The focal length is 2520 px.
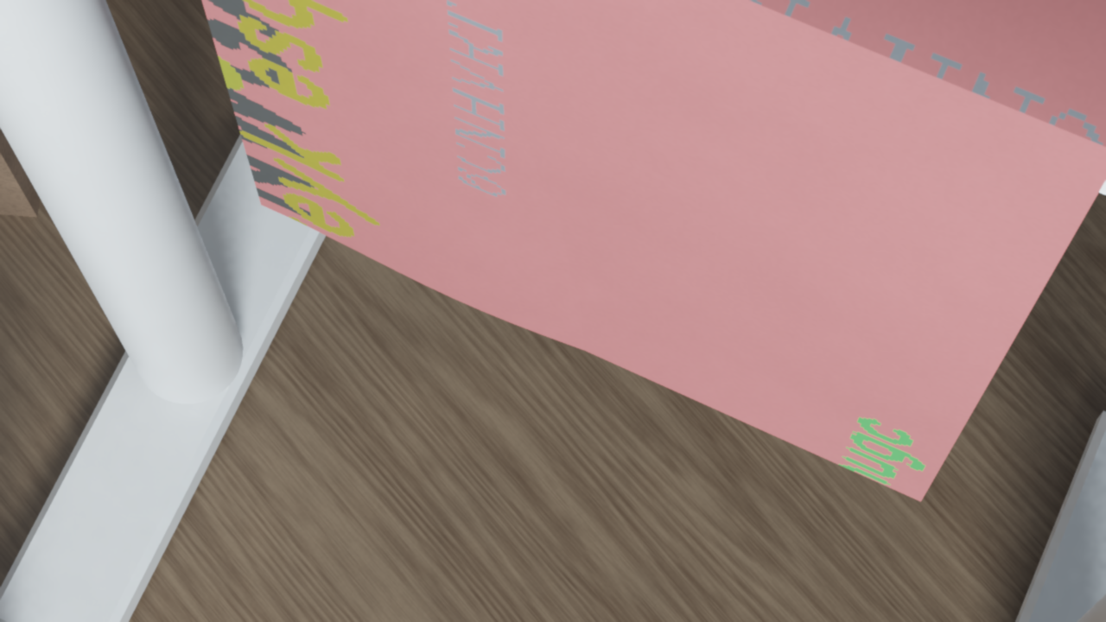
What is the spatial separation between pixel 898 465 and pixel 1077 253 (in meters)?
0.275

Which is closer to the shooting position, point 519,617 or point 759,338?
point 759,338

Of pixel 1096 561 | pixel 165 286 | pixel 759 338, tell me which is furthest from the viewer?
pixel 1096 561

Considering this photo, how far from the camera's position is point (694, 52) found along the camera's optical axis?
0.284 m

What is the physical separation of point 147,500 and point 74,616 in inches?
1.28

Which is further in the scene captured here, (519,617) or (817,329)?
(519,617)

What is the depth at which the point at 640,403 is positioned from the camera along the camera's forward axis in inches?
24.82

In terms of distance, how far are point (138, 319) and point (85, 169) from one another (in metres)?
0.090

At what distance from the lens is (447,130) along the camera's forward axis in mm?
338

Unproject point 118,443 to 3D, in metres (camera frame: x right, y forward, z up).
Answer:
(-0.106, 0.615, -0.032)

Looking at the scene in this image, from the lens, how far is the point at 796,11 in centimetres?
26.6

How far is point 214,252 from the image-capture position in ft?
2.067

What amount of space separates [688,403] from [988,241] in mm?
337

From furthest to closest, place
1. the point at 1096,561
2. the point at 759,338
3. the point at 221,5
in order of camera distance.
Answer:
1. the point at 1096,561
2. the point at 759,338
3. the point at 221,5

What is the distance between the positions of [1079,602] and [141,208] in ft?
0.820

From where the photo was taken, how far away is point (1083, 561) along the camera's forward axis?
0.606 m

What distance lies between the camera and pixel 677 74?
0.291 metres

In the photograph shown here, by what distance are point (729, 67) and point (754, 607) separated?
0.347m

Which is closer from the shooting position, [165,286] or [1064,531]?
[165,286]

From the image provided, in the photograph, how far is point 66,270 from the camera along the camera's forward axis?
2.104 feet

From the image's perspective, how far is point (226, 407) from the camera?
2.032ft

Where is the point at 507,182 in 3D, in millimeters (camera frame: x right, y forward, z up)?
(-6, 347, 18)

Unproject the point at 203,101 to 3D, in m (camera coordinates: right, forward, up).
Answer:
(-0.091, 0.655, 0.055)
